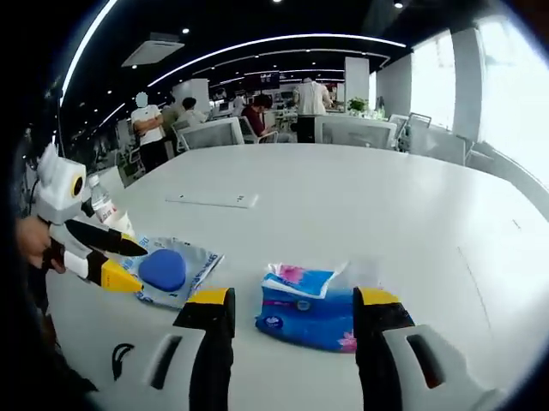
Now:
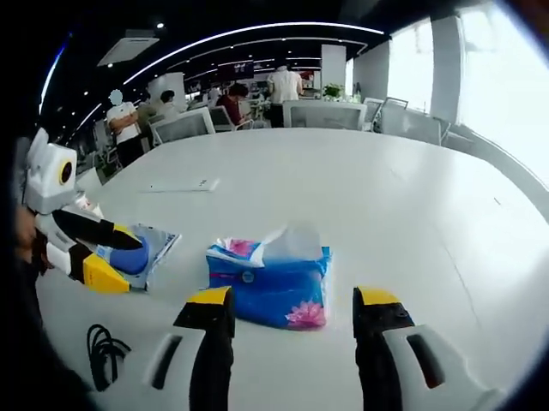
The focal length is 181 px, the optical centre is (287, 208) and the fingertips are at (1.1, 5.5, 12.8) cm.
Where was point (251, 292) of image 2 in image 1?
[305, 319]
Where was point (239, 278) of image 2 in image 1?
[294, 306]
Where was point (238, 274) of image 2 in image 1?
[293, 302]
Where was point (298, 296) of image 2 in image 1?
[349, 323]
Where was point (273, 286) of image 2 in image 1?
[327, 314]
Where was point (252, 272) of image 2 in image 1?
[309, 301]
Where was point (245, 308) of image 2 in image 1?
[297, 333]
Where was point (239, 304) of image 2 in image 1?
[291, 329]
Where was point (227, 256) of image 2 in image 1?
[284, 285]
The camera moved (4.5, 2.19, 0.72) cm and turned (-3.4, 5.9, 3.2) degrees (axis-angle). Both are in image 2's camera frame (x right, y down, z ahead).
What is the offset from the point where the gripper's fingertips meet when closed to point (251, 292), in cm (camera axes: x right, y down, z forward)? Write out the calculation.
In image 1: (305, 319)
Lens distortion: too large to triangulate
Depth by eye ≈ 17.0 cm
Right of the camera ≈ -3.7 cm
Down from the camera ≈ 8.7 cm
From the fingertips = (right, down, depth) - fingertips = (-3.7, 8.7, 17.0) - (1.1, 5.5, 12.8) = (-4.8, 3.2, 4.2) cm
Between the fingers? no
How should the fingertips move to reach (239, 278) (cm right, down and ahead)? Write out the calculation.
In image 1: (294, 306)
Lens distortion: too large to triangulate
Depth by eye ≈ 17.7 cm
Right of the camera ≈ -5.1 cm
Down from the camera ≈ 7.5 cm
From the fingertips = (right, down, depth) - fingertips = (-5.1, 7.5, 17.7) - (1.1, 5.5, 12.8) = (-6.2, 2.0, 4.9) cm
Between the fingers? no
